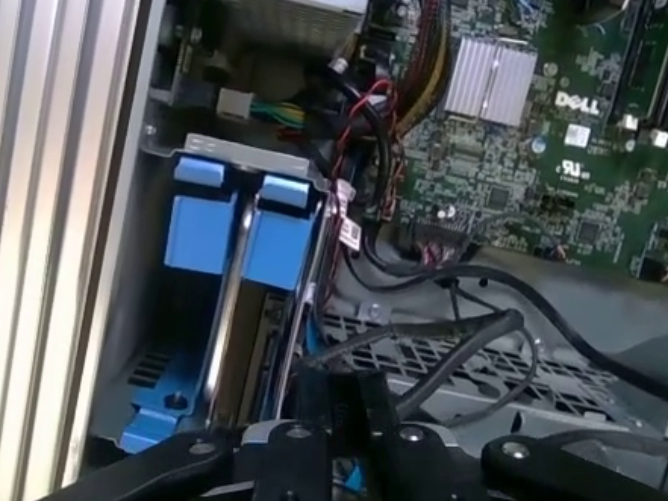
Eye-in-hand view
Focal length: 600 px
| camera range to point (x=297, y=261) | 217 mm. |
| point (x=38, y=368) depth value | 373 mm. |
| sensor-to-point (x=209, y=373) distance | 234 mm. |
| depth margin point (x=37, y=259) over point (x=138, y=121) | 171 mm. |
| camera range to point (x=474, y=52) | 334 mm. |
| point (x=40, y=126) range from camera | 348 mm. |
